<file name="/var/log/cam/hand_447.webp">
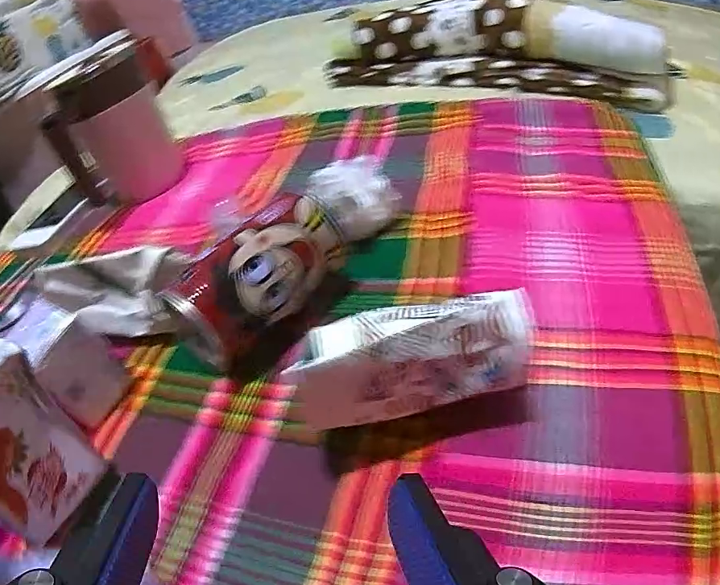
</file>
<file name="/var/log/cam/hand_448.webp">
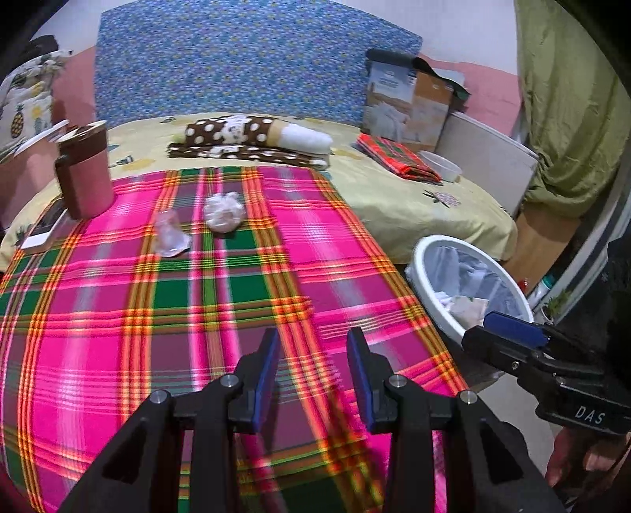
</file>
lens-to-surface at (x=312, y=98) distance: 1139 millimeters
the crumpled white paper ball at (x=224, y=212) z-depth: 248 millimeters
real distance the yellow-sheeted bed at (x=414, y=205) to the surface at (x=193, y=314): 643 millimeters
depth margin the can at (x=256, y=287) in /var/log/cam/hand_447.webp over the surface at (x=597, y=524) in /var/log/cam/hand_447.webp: 74 millimeters
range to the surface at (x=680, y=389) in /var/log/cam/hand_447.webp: 169 millimeters
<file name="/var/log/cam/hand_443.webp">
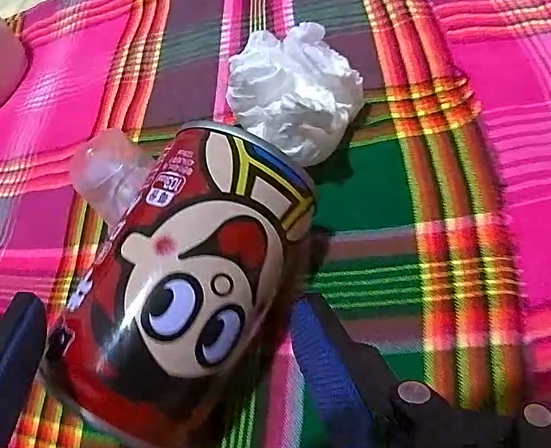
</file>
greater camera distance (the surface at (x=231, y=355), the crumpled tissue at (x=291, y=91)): The crumpled tissue at (x=291, y=91)
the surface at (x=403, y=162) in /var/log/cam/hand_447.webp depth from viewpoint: 344 millimeters
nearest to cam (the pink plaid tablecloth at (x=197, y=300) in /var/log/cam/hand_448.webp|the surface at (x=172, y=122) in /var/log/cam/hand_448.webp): The pink plaid tablecloth at (x=197, y=300) in /var/log/cam/hand_448.webp
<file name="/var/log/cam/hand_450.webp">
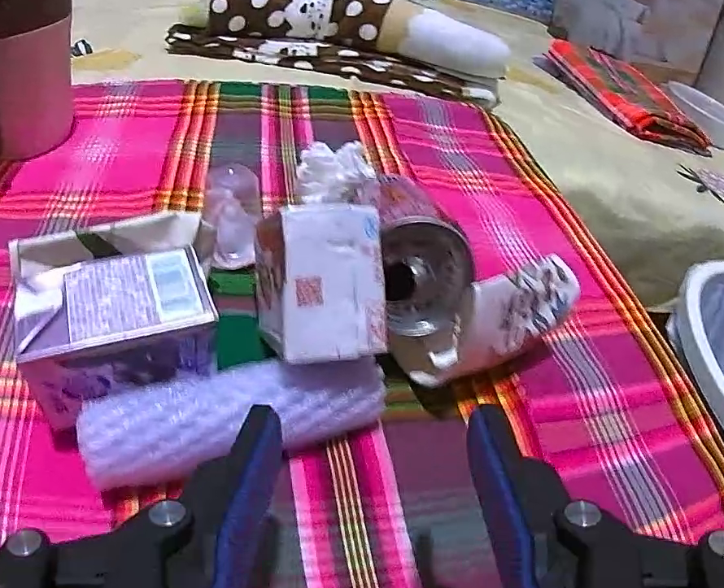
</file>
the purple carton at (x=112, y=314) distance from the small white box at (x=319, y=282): 69 millimeters
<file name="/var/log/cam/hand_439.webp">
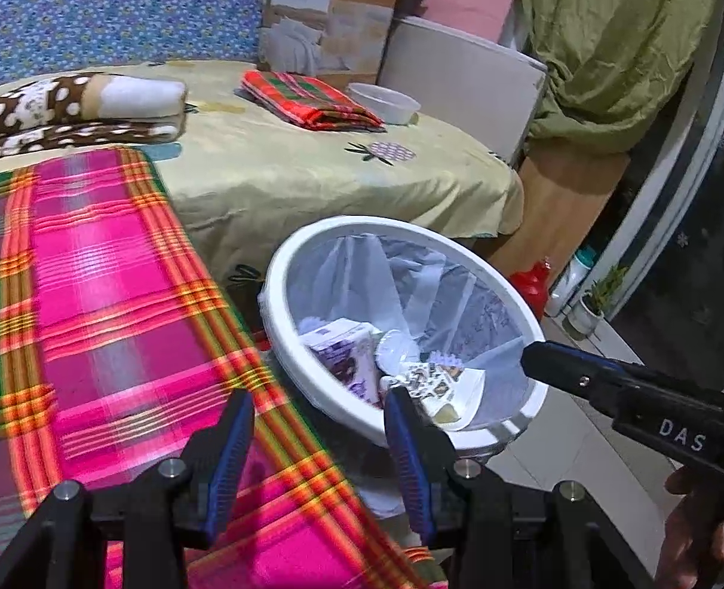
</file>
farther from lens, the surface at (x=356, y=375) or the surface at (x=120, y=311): The surface at (x=356, y=375)
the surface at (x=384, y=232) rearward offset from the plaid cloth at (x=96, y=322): 186 millimeters
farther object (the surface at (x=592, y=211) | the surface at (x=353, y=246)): The surface at (x=592, y=211)
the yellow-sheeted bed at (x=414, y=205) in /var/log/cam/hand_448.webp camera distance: 641 millimeters
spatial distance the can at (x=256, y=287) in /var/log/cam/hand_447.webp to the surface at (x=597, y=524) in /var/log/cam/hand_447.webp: 166 millimeters
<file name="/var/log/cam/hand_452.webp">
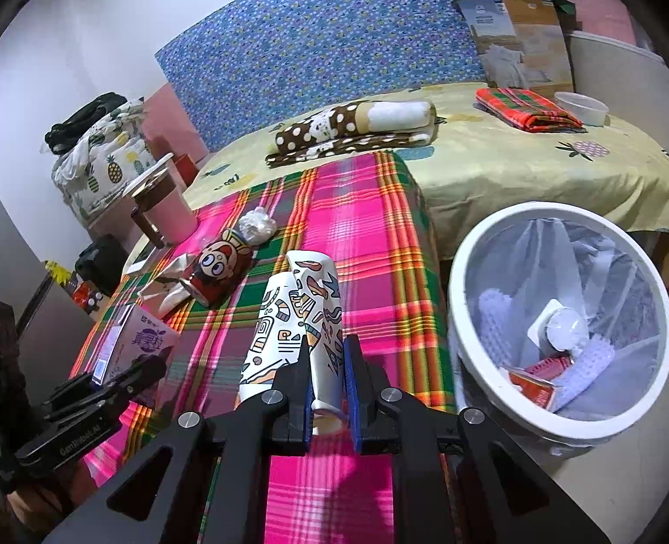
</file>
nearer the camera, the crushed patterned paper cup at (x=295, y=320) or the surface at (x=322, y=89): The crushed patterned paper cup at (x=295, y=320)
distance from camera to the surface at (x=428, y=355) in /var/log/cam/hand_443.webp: 127 millimeters
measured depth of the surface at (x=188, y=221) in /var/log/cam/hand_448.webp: 278 millimeters
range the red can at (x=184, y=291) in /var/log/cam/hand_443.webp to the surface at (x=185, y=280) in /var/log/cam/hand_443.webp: 3 millimeters
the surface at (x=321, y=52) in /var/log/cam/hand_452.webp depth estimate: 1006 millimeters
